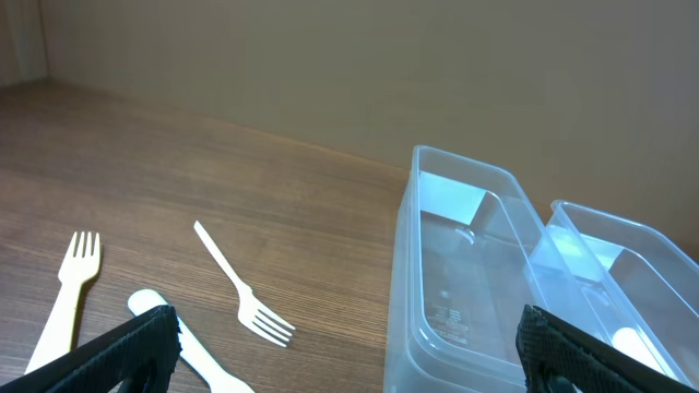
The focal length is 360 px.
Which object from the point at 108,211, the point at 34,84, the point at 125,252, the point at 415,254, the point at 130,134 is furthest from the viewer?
the point at 34,84

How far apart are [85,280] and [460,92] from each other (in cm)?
53.2

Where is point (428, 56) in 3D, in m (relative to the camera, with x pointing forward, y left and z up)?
(0.539, -0.119, 0.216)

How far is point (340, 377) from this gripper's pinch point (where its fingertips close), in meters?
0.199

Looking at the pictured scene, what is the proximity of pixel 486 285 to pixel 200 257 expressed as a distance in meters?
0.309

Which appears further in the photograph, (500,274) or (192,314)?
(500,274)

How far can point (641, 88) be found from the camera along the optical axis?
53.7cm

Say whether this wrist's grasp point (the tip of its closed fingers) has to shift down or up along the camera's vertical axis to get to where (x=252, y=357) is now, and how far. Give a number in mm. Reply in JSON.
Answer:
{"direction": "down", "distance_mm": 85}

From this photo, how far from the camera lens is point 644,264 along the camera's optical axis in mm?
402

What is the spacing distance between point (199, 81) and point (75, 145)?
0.216 metres

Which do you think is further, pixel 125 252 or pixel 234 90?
pixel 234 90

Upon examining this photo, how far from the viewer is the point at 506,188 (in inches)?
17.51

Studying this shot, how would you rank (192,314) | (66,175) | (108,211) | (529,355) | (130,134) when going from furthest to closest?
(130,134) → (66,175) → (108,211) → (192,314) → (529,355)

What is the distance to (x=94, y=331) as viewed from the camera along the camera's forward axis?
24.9 centimetres

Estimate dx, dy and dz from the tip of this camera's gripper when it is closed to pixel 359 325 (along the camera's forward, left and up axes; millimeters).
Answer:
(217, -9, -79)

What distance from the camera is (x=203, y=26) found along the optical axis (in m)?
0.545

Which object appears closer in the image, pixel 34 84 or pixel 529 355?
pixel 529 355

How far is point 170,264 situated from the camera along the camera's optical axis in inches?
12.49

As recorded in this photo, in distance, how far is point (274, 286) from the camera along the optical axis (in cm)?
32.6

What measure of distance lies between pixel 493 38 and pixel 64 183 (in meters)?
0.579

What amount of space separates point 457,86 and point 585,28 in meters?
0.191

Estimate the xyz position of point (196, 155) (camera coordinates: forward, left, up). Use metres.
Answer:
(0.492, 0.215, 0.059)

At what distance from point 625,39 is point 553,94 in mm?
112

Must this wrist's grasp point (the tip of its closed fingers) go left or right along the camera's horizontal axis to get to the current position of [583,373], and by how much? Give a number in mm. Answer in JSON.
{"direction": "right", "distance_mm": 47}

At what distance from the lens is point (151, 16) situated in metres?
0.544

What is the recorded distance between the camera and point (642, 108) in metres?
0.551

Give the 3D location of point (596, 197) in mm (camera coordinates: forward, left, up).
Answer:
(633, -444, 1)
